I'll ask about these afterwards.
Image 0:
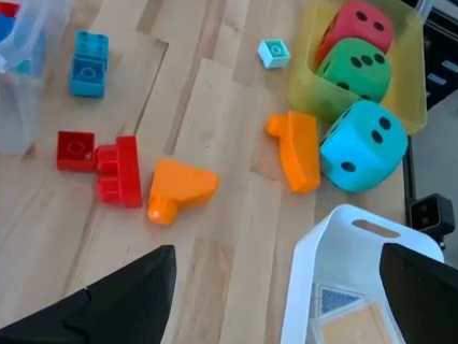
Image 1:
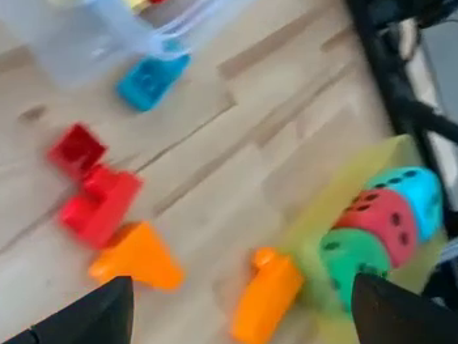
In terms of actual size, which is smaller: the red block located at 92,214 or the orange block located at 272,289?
The red block.
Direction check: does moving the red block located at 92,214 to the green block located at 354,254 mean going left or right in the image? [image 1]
Right.
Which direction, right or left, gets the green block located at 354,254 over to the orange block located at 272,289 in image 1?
Left.
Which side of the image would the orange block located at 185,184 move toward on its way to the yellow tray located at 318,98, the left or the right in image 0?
Right.
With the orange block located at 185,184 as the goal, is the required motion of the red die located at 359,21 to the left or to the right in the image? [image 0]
Left.
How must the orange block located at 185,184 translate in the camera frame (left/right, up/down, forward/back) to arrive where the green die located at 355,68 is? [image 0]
19.0 cm right, 14.4 cm up, 8.5 cm forward.
